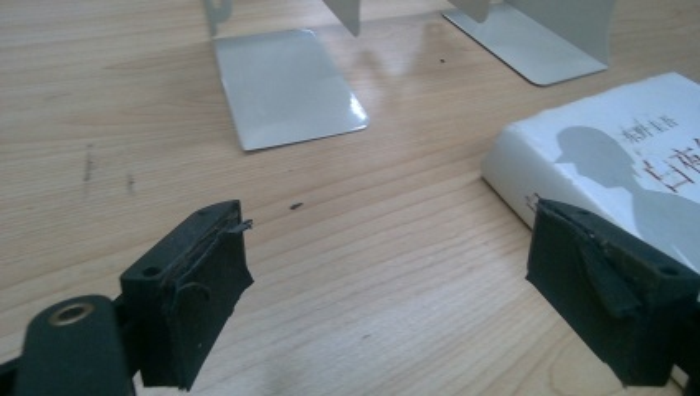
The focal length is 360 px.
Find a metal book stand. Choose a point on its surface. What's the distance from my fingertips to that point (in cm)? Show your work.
Where the fingertips would meet: pixel (382, 218), depth ~ 11.2 cm
Metal book stand: pixel (294, 104), depth ~ 23.8 cm
Ahead = object depth - fingertip depth = 23.8 - 11.2 = 12.6 cm
Right of the fingertips ~ -4.6 cm
Down from the fingertips ~ -6.8 cm
Straight-line distance = sqrt(ahead**2 + right**2 + down**2) = sqrt(12.6**2 + (-4.6)**2 + (-6.8)**2) = 15.0 cm
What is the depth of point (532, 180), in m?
0.175
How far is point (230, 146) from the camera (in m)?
0.211
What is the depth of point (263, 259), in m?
0.167
